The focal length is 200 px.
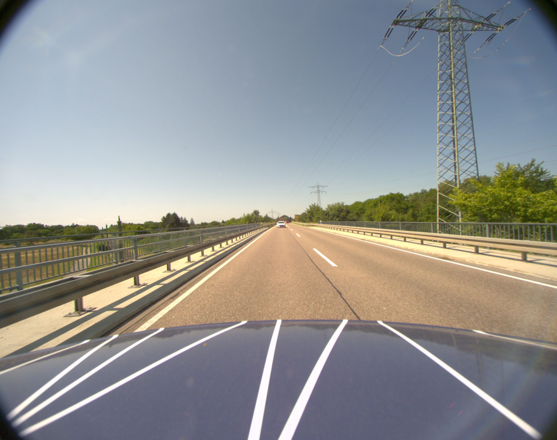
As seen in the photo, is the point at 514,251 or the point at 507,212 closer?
the point at 514,251

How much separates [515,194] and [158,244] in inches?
692

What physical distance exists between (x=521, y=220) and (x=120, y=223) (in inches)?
1347

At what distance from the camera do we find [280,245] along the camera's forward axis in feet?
43.2

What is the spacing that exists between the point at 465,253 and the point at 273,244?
965cm

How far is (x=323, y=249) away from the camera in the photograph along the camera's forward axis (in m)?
10.2

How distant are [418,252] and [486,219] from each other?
6.84 m

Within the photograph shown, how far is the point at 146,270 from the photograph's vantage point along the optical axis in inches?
178

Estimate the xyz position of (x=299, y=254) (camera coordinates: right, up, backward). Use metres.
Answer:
(0.93, -1.50, -9.05)

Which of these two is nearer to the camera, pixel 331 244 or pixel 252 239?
pixel 331 244

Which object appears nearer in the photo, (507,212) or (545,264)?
(545,264)

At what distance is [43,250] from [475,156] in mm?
36595

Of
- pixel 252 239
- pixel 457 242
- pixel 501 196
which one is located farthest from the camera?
pixel 252 239

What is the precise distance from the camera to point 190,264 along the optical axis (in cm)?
746

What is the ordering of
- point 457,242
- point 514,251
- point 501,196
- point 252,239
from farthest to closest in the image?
point 252,239 → point 501,196 → point 457,242 → point 514,251

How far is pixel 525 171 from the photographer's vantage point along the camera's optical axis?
96.9 ft

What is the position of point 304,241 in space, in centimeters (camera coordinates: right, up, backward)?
(177, -139, -1385)

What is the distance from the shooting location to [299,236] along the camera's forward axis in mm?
18621

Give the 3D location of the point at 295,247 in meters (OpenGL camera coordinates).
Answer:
(0.91, -1.45, -11.19)

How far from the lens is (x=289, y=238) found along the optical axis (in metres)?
17.0

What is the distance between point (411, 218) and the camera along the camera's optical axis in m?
40.5

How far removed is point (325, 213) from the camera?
237ft

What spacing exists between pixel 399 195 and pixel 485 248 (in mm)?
69015
